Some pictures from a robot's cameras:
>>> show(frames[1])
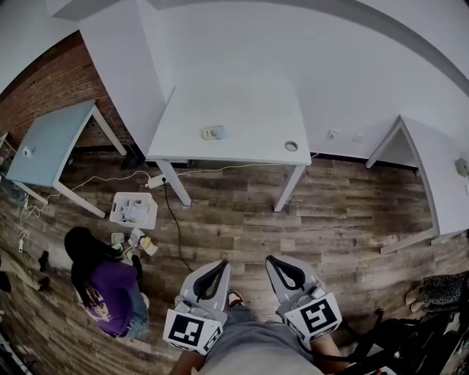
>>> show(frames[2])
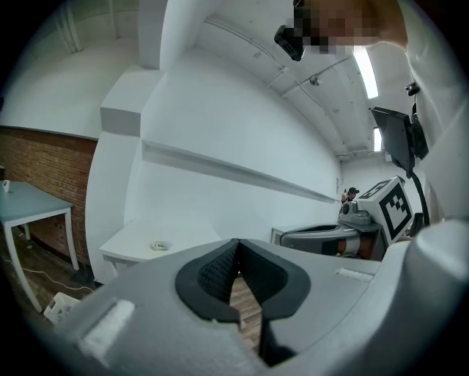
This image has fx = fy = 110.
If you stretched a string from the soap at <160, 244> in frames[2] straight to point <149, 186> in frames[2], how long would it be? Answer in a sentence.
Measured in 3D, the distance from the soap at <160, 244> in frames[2] to point <149, 186> in frames[2] is 58.8 cm.
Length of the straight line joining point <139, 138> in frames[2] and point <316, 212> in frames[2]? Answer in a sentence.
Going straight from point <139, 138> in frames[2] to point <316, 212> in frames[2] covers 330.5 cm.
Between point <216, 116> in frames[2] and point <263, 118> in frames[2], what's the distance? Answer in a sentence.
Point <216, 116> in frames[2] and point <263, 118> in frames[2] are 69.7 cm apart.
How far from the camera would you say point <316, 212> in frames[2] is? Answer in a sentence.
Seen from the camera, point <316, 212> in frames[2] lies at a depth of 228.1 cm.
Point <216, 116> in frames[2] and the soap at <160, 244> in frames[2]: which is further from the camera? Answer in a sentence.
Of point <216, 116> in frames[2] and the soap at <160, 244> in frames[2], the one with the larger depth is point <216, 116> in frames[2].
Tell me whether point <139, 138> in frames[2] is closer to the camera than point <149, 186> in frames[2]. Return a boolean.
true
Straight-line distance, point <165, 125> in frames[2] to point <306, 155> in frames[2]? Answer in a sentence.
A string stretched from point <165, 125> in frames[2] to point <306, 155> in frames[2] would measure 226.0 cm.
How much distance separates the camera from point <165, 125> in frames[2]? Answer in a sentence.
In camera coordinates, point <165, 125> in frames[2] has a depth of 80.8 cm.
